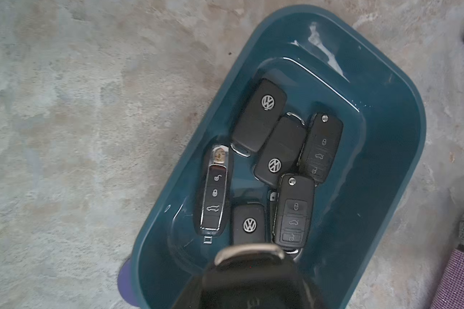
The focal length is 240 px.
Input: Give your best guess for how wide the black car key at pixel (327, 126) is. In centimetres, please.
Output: 3.0 cm
